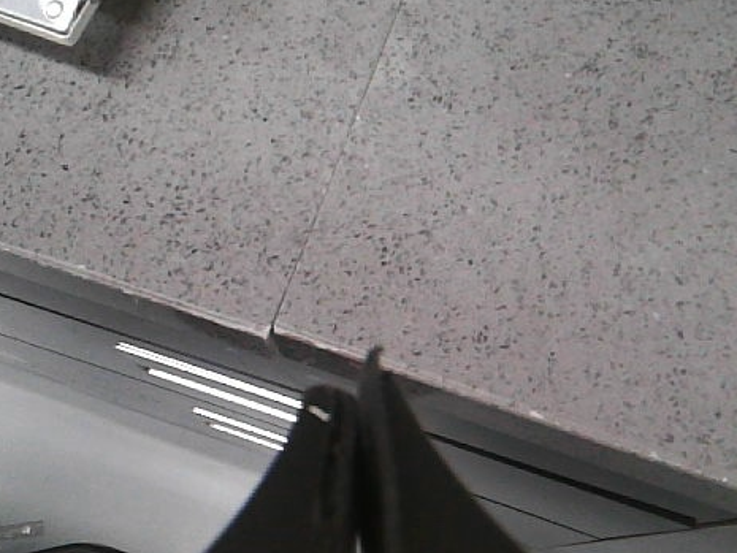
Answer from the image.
- the spot at (417,48) camera distance: 32.2 centimeters.
- less depth (the spot at (419,522) vs the spot at (235,287)): The spot at (419,522).
- the spot at (19,5) depth from viewpoint: 28.7 centimeters.
- the spot at (417,48) to the spot at (235,287) dist: 12.6 centimeters.
- the spot at (97,249) depth from viewpoint: 29.1 centimeters.
- the spot at (19,5) / the spot at (419,522) distance: 27.9 centimeters.
